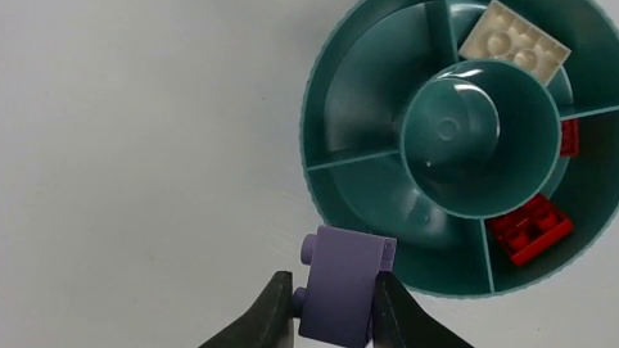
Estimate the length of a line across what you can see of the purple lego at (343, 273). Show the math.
True size ~ 3.1 cm
Edge pixels: (329, 344), (352, 231)
Size in the image = sqrt((352 - 329)**2 + (344 - 231)**2) = 115 px
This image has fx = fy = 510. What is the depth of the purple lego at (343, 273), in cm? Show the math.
Distance = focal length * true size / size in the image = 510 * 3.1 / 115 = 13.7 cm
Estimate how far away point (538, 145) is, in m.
0.214
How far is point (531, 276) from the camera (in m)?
0.232
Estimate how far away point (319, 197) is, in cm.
23.6
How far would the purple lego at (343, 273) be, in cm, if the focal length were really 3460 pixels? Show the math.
Distance = focal length * true size / size in the image = 3460 * 3.1 / 115 = 93.3 cm
